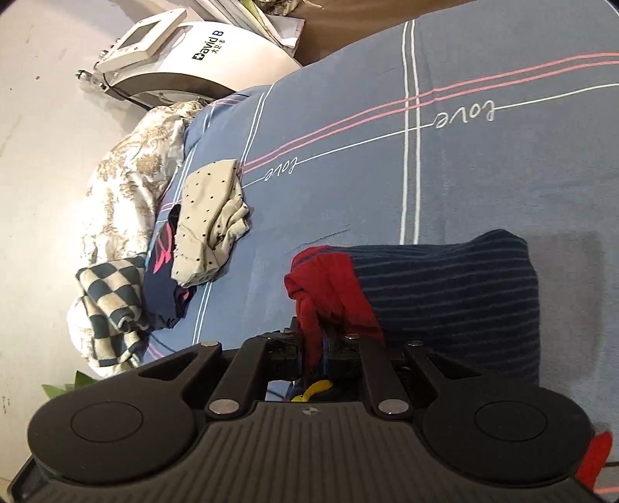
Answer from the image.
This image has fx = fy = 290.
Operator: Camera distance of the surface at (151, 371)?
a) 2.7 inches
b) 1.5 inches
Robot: a
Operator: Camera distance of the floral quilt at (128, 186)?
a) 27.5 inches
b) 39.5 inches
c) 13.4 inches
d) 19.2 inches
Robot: a
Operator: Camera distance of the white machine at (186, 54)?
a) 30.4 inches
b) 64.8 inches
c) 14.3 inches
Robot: a
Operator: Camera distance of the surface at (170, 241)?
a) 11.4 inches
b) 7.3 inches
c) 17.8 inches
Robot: c
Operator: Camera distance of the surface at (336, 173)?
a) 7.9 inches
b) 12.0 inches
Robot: b
